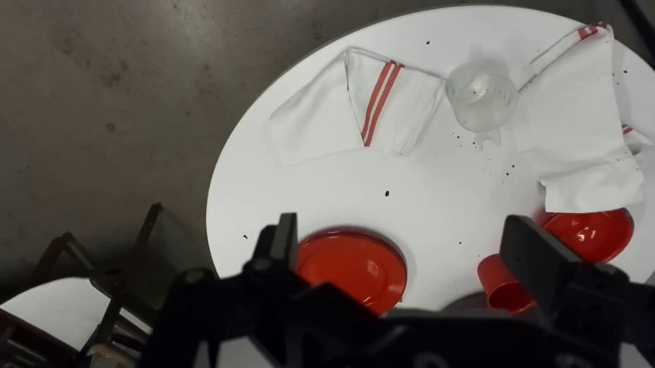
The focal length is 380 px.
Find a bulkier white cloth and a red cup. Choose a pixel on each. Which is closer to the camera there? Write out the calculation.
Bulkier white cloth: at (365, 106), depth ≈ 59.3 cm
Red cup: at (508, 297), depth ≈ 72.2 cm
Comparison: 59.3 < 72.2
Closer to the camera: bulkier white cloth
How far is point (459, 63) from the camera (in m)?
0.56
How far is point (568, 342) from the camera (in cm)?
7.7
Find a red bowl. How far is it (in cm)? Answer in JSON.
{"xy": [594, 233], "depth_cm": 66.4}
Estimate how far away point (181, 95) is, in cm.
140.5
